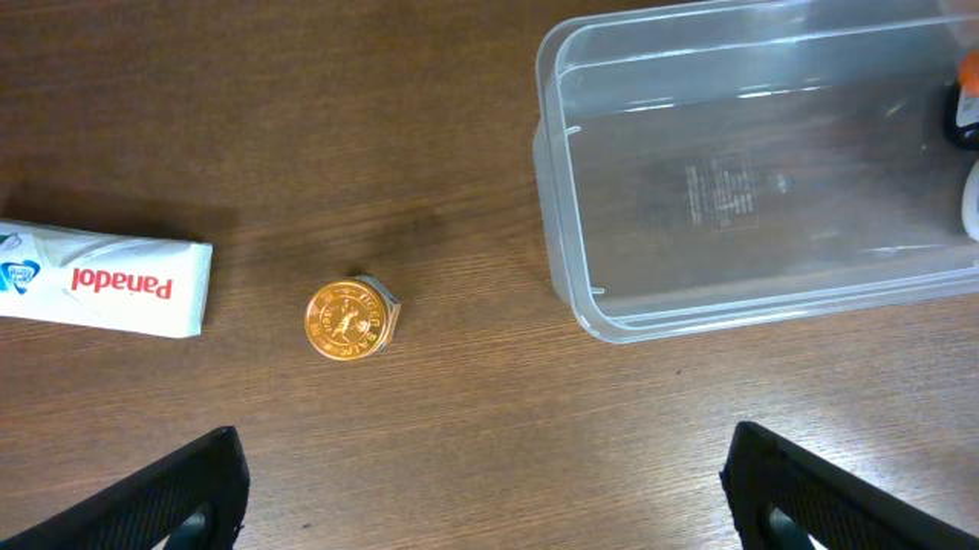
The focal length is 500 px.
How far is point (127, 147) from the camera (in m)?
0.285
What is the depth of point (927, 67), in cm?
30.4
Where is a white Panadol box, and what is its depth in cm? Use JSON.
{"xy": [100, 281], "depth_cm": 25.2}
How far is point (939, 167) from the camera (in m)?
0.310
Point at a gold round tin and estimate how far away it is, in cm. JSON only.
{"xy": [352, 320], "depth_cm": 23.6}
